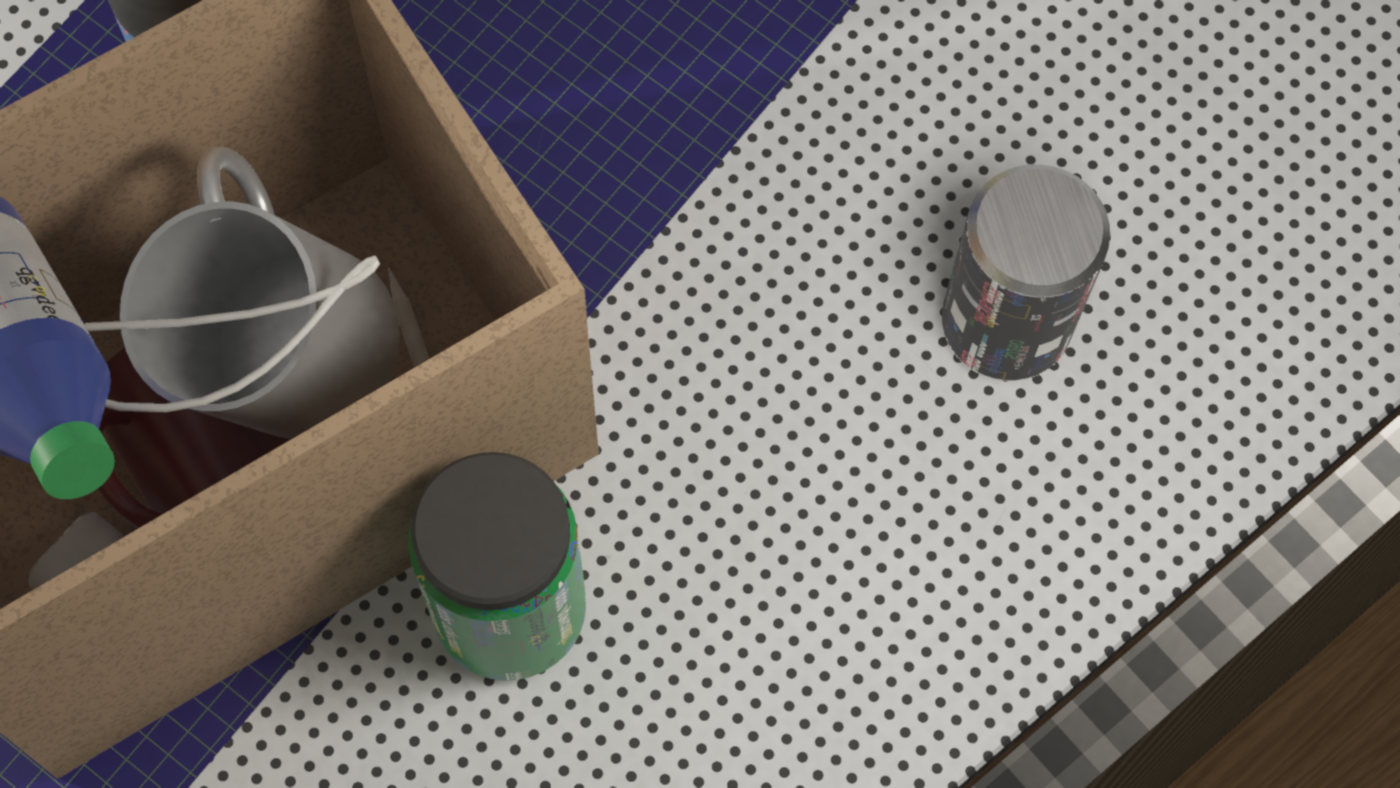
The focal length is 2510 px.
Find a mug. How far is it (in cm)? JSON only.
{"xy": [249, 274], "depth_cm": 116.1}
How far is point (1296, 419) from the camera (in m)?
1.248
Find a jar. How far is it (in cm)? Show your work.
Location: (499, 565)
Edge pixels: (417, 579), (579, 552)
Size in the image = sqrt((579 - 417)^2 + (579 - 552)^2) = 164 px
True size ≈ 7.1 cm
Distance from the camera = focal length * true size / size in the image = 2510 * 7.1 / 164 = 108.7 cm
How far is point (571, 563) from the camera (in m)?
1.094
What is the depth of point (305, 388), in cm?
107.4
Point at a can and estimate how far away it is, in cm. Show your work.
Location: (1024, 271)
Edge pixels: (958, 250), (1089, 294)
Size in the image = sqrt((1089 - 958)^2 + (294 - 250)^2) = 138 px
True size ≈ 6.3 cm
Distance from the camera = focal length * true size / size in the image = 2510 * 6.3 / 138 = 114.6 cm
